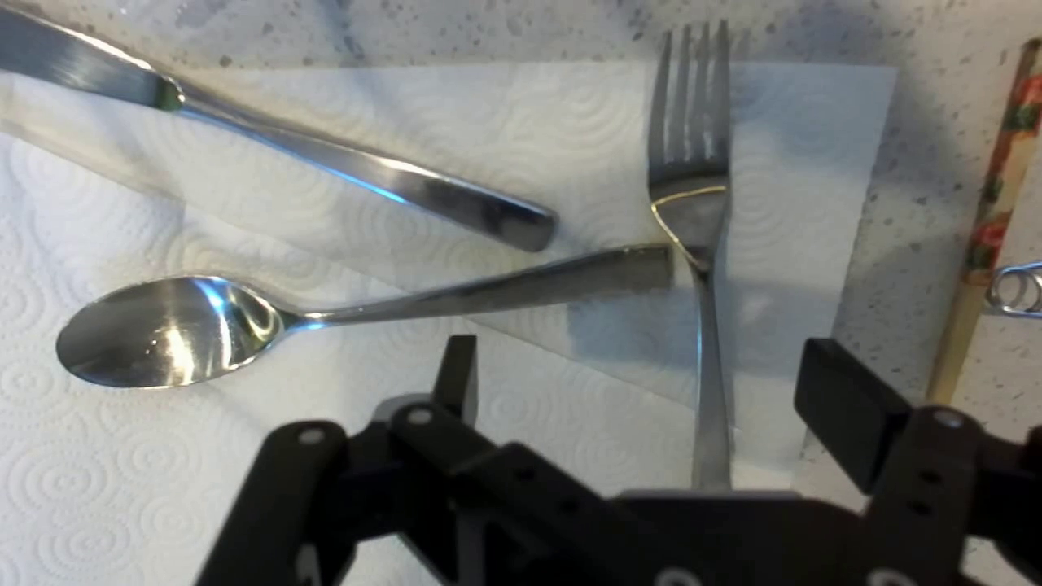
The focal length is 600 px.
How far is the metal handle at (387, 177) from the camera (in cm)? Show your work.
Real span ~ 12.1 cm
Endpoints: (181, 106), (552, 235)
Span in pixels = sqrt((552 - 181)**2 + (235 - 106)**2) = 393 px
Depth = focal length * real span / span in pixels = 600 * 12.1 / 393 = 18.5 cm
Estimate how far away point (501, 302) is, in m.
0.209
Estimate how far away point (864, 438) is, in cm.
13.0
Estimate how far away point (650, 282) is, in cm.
20.7
